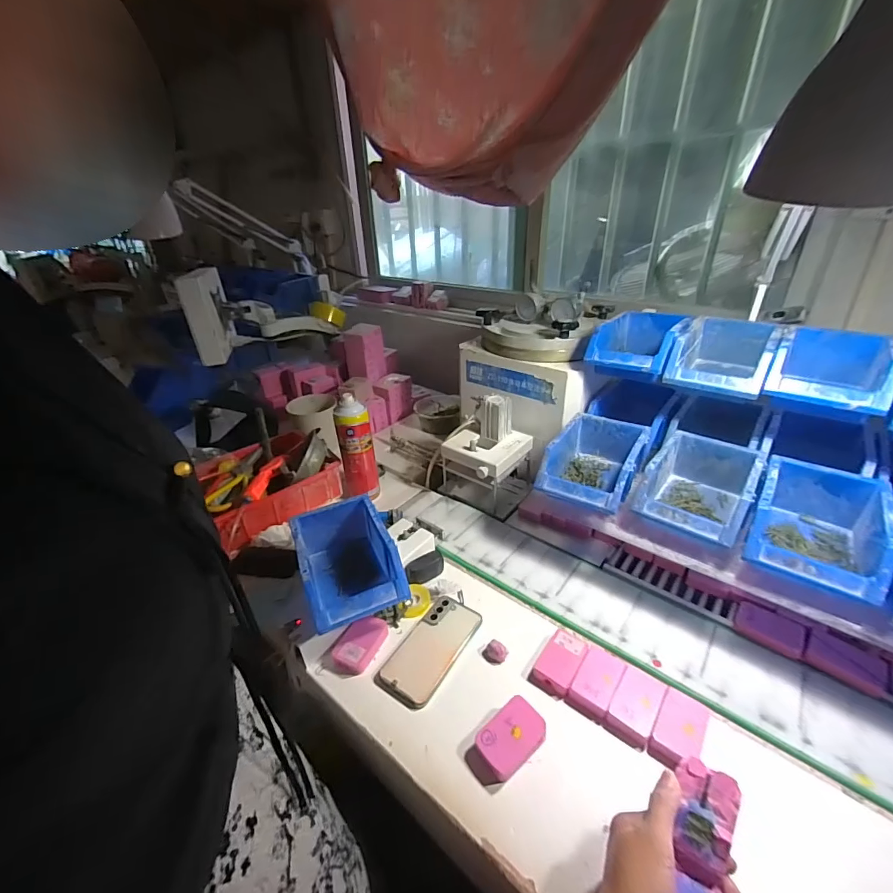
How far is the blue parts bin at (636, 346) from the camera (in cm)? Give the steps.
Opposite edges: (583, 361), (688, 319)
Physical size parallel to the image plane ~ 19.5 cm
Apparent size = sqrt((688 - 583)**2 + (361 - 319)**2) = 113 px
Focal length ~ 420 px
Distance from the camera = focal length * physical size / apparent size = 420 * 19.5 / 113 = 72.5 cm
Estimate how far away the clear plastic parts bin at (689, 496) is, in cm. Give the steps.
Opposite edges: (645, 467), (752, 503)
Physical size parallel to the image plane ~ 15.6 cm
Apparent size = sqrt((752 - 645)**2 + (503 - 467)**2) = 113 px
Distance from the camera = focal length * physical size / apparent size = 420 * 15.6 / 113 = 58.0 cm
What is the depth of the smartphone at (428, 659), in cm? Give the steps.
Opposite edges: (466, 606), (396, 699)
Physical size parallel to the image plane ~ 15.2 cm
Apparent size = sqrt((466 - 396)**2 + (699 - 606)**2) = 116 px
Distance from the camera = focal length * physical size / apparent size = 420 * 15.2 / 116 = 55.0 cm
